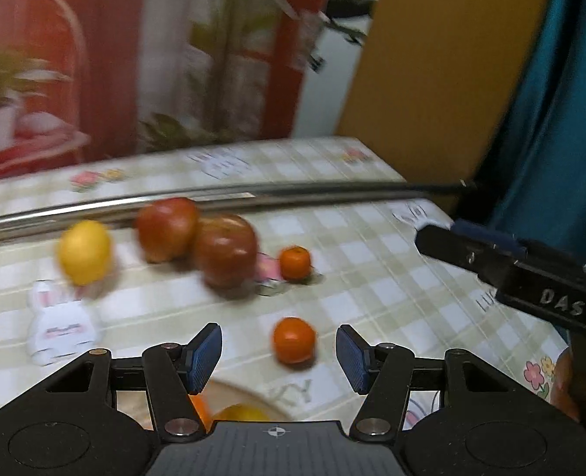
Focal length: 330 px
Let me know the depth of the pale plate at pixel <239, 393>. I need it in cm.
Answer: 20.4 cm
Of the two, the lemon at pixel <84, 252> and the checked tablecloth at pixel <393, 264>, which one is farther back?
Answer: the checked tablecloth
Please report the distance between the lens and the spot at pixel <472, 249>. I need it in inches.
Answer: 5.7 in
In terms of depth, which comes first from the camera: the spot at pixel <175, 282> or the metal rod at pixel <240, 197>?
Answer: the spot at pixel <175, 282>
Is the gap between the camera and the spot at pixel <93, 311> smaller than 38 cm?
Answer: yes
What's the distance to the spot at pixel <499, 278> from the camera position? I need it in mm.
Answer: 123 mm
